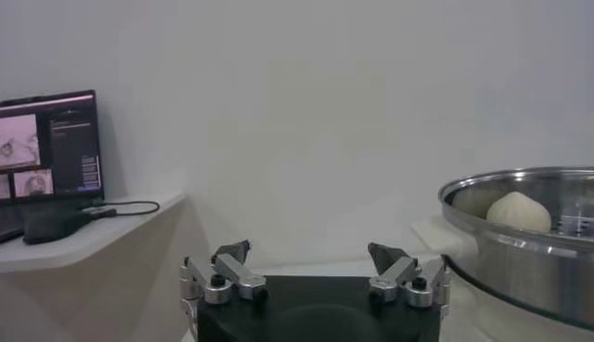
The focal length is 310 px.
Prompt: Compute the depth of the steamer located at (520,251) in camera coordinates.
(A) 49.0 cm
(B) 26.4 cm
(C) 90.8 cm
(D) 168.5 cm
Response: B

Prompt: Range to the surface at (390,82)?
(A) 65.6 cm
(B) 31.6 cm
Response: A

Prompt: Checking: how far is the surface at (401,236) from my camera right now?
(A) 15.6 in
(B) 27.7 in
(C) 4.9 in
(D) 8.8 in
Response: B

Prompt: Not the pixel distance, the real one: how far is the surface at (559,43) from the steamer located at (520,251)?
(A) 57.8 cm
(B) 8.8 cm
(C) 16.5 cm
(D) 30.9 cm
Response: A

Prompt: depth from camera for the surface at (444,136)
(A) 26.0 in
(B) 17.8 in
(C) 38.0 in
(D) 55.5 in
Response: A

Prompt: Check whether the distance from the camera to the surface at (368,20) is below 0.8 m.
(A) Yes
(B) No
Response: A

